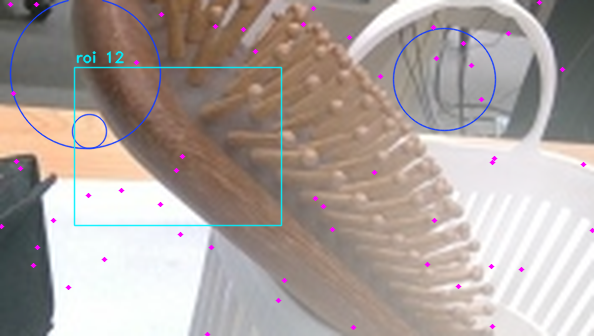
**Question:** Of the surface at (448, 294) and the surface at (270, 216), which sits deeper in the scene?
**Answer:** the surface at (448, 294)

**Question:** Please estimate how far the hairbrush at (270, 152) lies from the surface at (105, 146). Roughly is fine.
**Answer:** 0.29 m

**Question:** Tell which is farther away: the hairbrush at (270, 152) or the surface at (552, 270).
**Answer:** the surface at (552, 270)

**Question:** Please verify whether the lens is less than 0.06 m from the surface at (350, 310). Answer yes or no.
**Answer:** no

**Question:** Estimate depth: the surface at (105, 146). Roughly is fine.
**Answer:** 0.41 m

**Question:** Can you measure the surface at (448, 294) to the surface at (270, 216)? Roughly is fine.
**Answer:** 0.06 m

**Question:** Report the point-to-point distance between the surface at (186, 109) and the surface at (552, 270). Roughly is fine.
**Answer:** 0.20 m

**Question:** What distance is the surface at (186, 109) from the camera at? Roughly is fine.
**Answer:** 0.13 m

